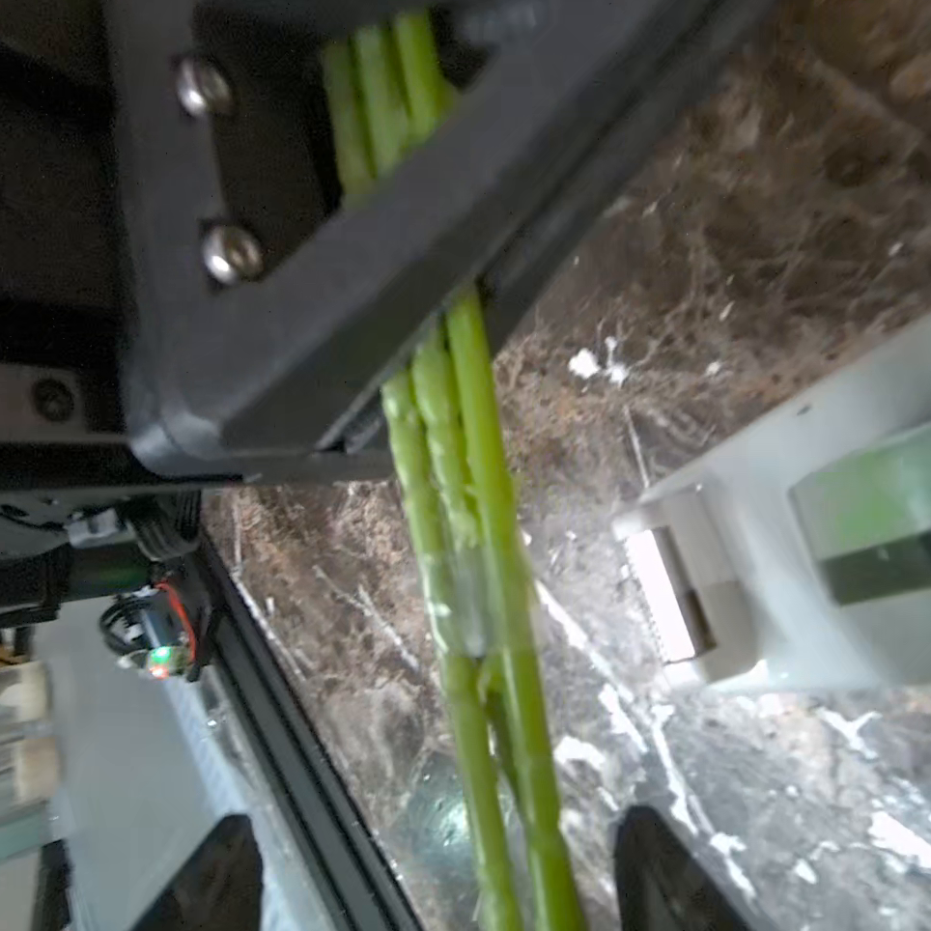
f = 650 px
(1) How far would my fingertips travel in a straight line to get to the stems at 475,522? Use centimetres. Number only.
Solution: 4.7
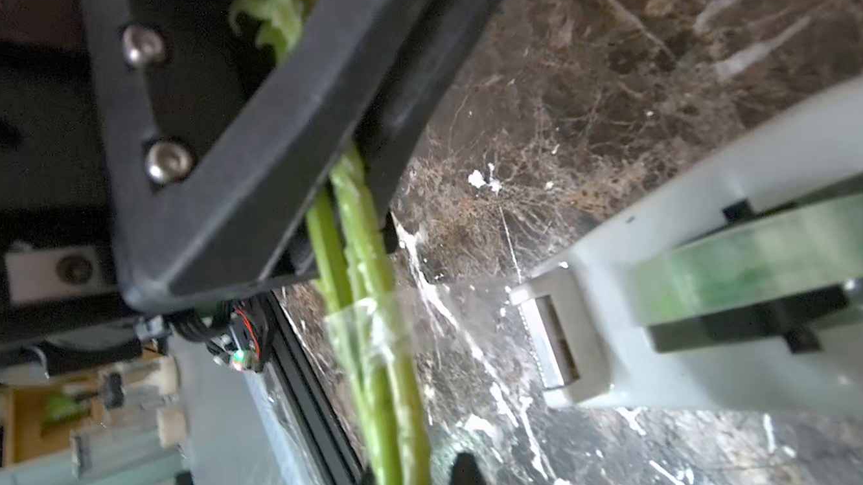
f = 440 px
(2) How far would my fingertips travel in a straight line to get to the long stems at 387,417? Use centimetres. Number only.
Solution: 2.9
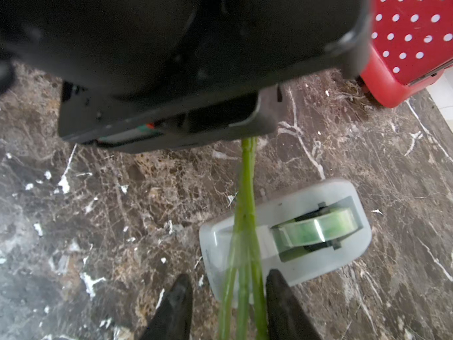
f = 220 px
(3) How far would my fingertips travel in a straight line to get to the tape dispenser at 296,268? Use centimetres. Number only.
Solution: 7.0
